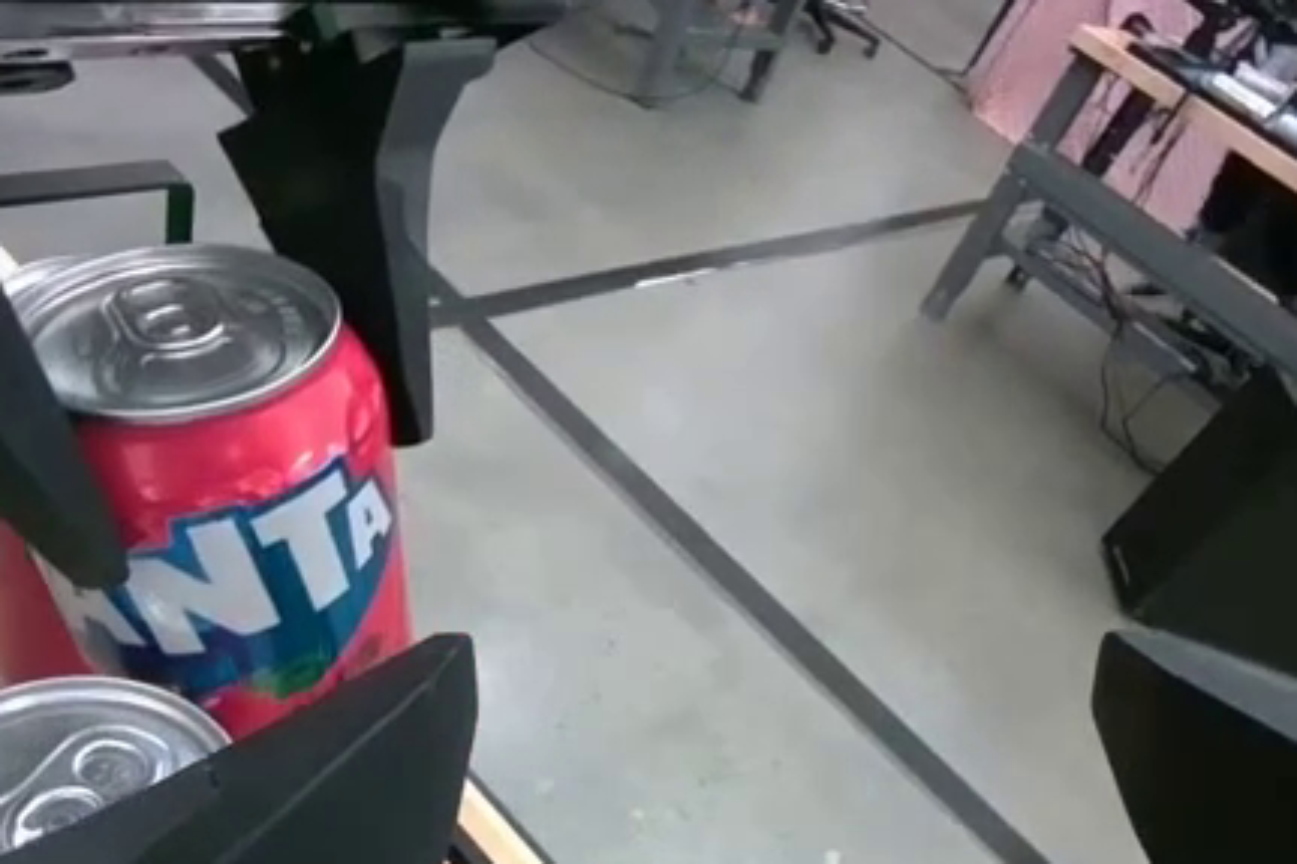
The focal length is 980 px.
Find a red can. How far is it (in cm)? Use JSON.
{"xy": [203, 359], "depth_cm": 16.0}
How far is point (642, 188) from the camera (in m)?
2.69
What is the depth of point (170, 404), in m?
0.15
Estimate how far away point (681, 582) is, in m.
1.69
